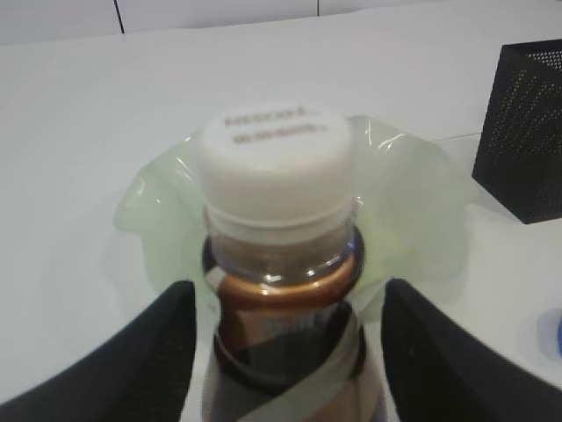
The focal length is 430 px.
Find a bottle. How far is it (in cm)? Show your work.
Position in the image: (291, 360)
Opposite edges: (204, 265), (362, 261)
Size in the image = sqrt((362 - 204)**2 + (265 - 261)**2) = 158 px
Real size ~ 3.4 cm
Depth = focal length * real size / size in the image = 430 * 3.4 / 158 = 9.3 cm
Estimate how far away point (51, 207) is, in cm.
36.2
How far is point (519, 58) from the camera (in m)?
0.290
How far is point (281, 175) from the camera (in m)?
0.075
